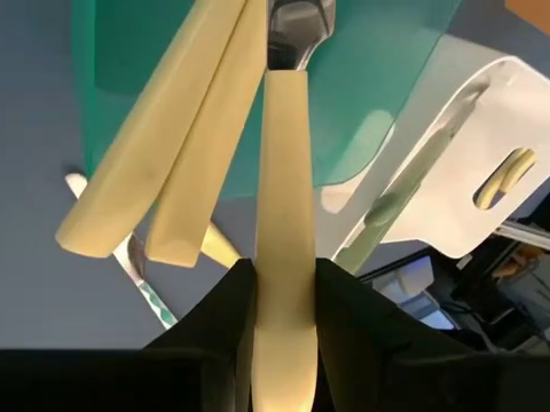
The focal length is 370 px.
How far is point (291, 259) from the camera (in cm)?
9.6
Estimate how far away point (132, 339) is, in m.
0.33
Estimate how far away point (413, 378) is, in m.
0.05
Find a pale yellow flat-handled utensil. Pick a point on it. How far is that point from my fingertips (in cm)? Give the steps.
Where the fingertips would meet: pixel (281, 274), depth ≈ 11.0 cm
Pale yellow flat-handled utensil: pixel (285, 172), depth ≈ 10.0 cm
Forward = object depth − fingertip depth = 10.0 − 11.0 = -1.0 cm
Right of the fingertips ≈ 0.0 cm
Down from the fingertips ≈ -2.9 cm
Total distance = √(forward² + right² + down²) = √((-1.0)² + 0.0² + (-2.9)²) = 3.1 cm
